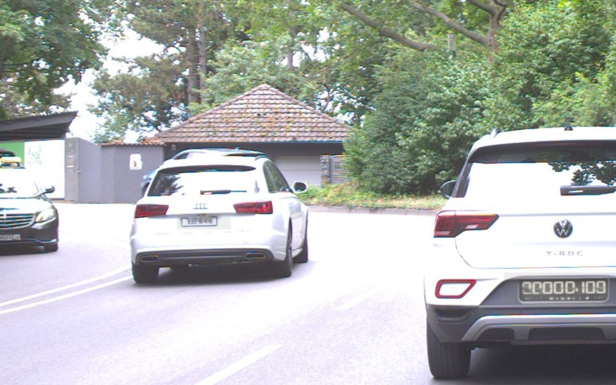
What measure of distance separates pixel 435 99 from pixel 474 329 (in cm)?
3323

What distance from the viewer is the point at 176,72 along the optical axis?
232 ft

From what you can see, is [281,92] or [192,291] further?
[281,92]

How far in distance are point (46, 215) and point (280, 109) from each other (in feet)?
98.9

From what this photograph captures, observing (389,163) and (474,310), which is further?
(389,163)

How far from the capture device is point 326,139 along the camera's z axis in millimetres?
58294

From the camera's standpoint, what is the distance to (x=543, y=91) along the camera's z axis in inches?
1567

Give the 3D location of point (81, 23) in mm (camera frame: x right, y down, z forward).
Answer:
(-7220, -5343, 58872)

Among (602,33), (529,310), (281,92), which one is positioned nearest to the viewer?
(529,310)

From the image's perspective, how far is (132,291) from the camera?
2067 centimetres

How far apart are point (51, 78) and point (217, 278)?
4897 centimetres

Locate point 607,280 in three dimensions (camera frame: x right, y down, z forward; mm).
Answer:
(1665, 484, 10166)

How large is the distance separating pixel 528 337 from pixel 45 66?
199 ft

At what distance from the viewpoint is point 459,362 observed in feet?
35.0

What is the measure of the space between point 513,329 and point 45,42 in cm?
4901

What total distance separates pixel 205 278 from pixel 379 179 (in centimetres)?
2420

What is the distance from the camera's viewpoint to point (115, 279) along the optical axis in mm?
22841

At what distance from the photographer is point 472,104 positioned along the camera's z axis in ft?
135

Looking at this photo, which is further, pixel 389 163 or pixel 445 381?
pixel 389 163

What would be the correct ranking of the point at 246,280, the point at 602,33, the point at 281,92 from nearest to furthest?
the point at 246,280 → the point at 602,33 → the point at 281,92

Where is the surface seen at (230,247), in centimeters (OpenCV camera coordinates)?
(-85, 60, 2022)

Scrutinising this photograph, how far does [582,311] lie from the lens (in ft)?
33.2

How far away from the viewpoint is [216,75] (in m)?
73.6
